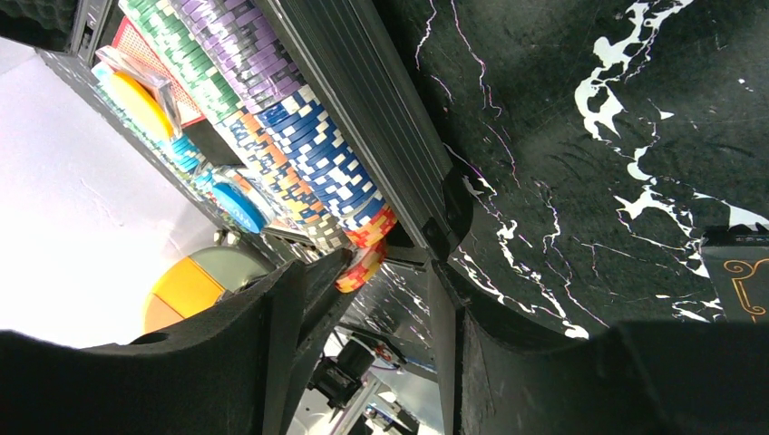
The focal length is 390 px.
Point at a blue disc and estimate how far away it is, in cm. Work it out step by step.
Location: (244, 212)
Edge pixels: (216, 184), (261, 229)
Apparent size = sqrt((261 - 216)^2 + (229 - 184)^2) = 64 px
True size: about 4.7 cm
Depth = focal length * true size / apparent size = 390 * 4.7 / 64 = 28.6 cm
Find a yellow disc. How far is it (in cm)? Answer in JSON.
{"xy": [142, 108], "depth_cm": 25.4}
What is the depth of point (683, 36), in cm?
11.9
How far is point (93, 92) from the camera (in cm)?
66.8
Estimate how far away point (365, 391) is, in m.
1.016
